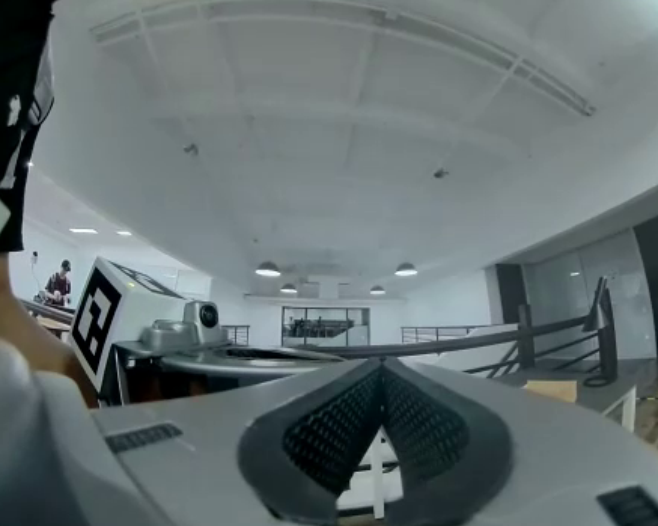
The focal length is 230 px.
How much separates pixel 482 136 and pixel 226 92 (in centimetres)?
350.0

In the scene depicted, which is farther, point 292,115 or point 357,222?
point 357,222

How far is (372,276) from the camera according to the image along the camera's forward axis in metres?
8.311

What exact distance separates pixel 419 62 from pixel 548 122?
81.16 inches

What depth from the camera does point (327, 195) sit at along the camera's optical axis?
4.529m

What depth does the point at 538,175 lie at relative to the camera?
2.415 meters

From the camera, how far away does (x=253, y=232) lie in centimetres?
641.6

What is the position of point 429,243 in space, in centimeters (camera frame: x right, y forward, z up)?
(290.2, 615.5, 56.5)

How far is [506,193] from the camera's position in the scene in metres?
3.142

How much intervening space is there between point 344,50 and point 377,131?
1229mm

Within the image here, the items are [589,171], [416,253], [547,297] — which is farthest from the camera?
[416,253]

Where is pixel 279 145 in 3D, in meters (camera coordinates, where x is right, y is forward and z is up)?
(-0.819, 3.335, 1.780)

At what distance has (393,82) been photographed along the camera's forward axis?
2.100 metres

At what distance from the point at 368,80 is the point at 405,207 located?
290.7 centimetres

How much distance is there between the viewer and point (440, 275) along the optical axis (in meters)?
5.627

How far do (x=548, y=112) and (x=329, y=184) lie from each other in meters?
3.740

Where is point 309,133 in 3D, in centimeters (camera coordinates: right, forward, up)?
(-34.2, 306.6, 184.6)

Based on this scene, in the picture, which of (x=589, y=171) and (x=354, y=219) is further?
(x=354, y=219)

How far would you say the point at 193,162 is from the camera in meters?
3.721

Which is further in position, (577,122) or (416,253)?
(416,253)

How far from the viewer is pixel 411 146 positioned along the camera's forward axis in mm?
3040

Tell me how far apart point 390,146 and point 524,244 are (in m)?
2.690

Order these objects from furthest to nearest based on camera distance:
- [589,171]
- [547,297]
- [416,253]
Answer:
1. [416,253]
2. [547,297]
3. [589,171]
